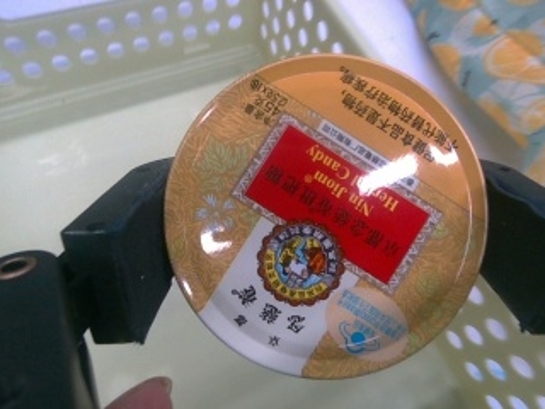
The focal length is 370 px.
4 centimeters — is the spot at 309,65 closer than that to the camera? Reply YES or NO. NO.
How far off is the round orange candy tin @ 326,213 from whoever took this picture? ~7.1 centimeters.
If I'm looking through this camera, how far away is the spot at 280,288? ~7.2 centimeters.
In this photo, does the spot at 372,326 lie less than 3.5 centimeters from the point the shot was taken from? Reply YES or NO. NO.
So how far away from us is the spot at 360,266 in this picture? ~7.1 centimeters.
